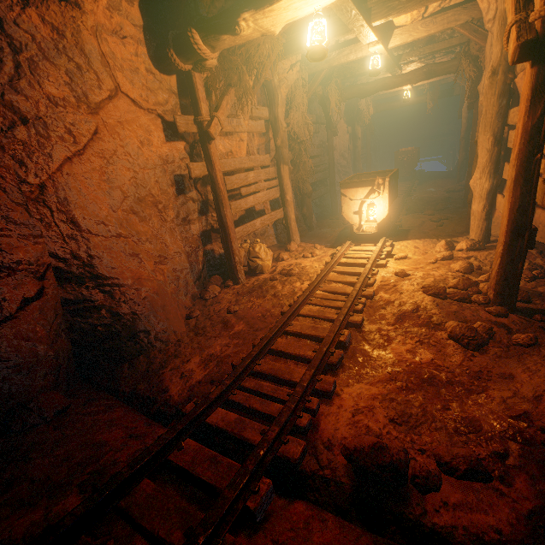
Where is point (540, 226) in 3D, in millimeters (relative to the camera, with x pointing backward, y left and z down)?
(-4707, -4611, -798)

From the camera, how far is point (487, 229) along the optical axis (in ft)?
17.1

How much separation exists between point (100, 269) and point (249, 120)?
4.29 m

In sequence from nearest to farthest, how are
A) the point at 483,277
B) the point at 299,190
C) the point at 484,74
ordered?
1. the point at 483,277
2. the point at 484,74
3. the point at 299,190

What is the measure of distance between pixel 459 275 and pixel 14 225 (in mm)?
5913

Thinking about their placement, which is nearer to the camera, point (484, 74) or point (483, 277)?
point (483, 277)

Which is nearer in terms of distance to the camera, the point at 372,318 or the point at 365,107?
the point at 372,318

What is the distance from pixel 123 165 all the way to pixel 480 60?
7916mm

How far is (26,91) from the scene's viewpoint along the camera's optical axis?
9.45ft

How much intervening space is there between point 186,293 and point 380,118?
19489mm

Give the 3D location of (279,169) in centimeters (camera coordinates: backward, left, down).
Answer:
(-679, -17, -255)

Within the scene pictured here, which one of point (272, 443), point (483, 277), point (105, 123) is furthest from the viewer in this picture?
point (483, 277)

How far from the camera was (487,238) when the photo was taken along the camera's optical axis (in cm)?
528

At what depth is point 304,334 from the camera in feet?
11.5

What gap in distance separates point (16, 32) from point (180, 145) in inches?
87.1

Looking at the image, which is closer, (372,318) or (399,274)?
(372,318)

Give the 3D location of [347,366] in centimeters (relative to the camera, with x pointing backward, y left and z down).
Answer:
(-304, -84, 104)

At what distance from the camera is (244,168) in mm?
5735

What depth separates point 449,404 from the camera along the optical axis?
2387 millimetres

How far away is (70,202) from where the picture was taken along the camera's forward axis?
3177mm

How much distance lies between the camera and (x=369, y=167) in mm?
14989

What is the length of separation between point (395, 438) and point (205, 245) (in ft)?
15.8

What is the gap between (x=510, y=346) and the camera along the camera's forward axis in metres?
2.90
